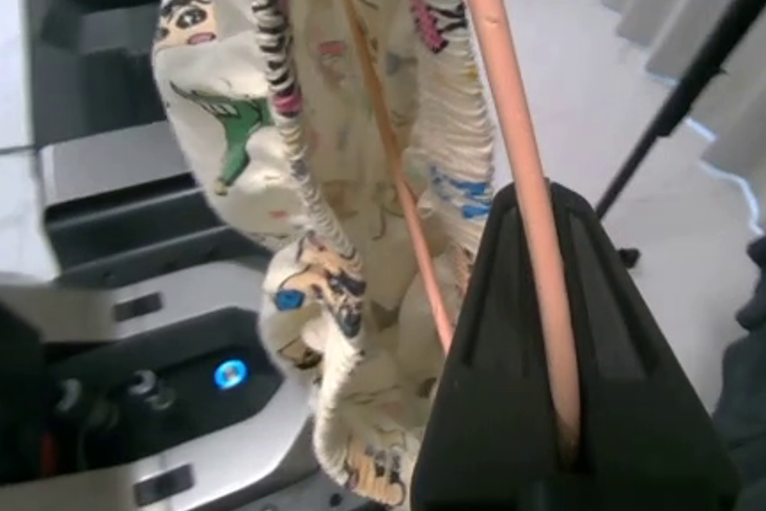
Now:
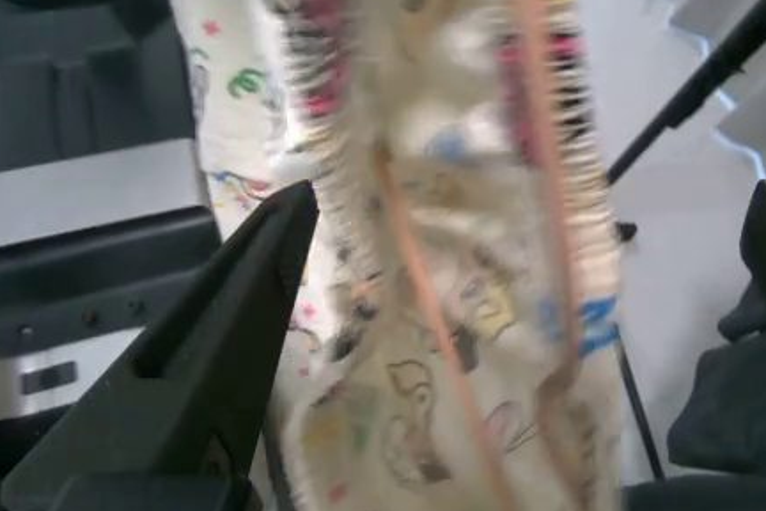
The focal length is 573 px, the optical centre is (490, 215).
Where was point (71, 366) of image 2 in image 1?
[156, 295]
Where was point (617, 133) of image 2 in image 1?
[609, 169]
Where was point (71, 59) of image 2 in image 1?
[140, 48]
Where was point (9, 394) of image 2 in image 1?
[103, 320]
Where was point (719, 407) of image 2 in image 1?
[749, 388]
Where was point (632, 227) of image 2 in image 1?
[634, 253]
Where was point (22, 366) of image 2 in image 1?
[113, 298]
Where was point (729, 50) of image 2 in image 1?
[710, 51]
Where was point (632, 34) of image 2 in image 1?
[610, 81]
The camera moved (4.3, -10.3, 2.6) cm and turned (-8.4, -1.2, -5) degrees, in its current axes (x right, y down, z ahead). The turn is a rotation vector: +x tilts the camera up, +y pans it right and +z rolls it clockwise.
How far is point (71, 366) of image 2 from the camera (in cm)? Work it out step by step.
Match in image 1: (156, 295)
Lens distortion: too large to triangulate
Estimated depth ≈ 31.8 cm
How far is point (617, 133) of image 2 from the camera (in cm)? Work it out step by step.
Match in image 1: (609, 169)
Lens distortion: small
With the camera's turn undone = (609, 169) rotated by (8.4, 1.2, 5) degrees = (632, 94)
Parallax in y = 94 - 133 = -39 px
Pixels from centre = 94 - 215 = -121 px
Depth = (focal length · move down - pixels from centre · move ahead) / parallax = (573 · (-10.3) - (-121) · 2.6) / (-39) = (-5901.9 - (-314.6)) / (-39) = -5587.3 / (-39) = 143.3 cm
